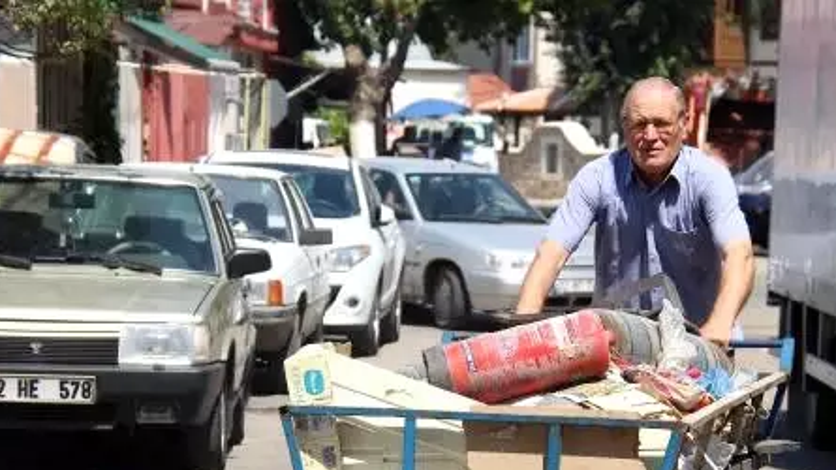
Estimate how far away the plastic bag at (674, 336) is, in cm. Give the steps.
Endpoints: (668, 299), (667, 371)
True span ≈ 19.5 cm
Span in pixels = √((668 − 667)² + (371 − 299)²) = 72 px
Focal length ≈ 2650 px
Distance from the camera = focal length × true span ÷ span in pixels = 2650 × 19.5 ÷ 72 = 717.7 cm
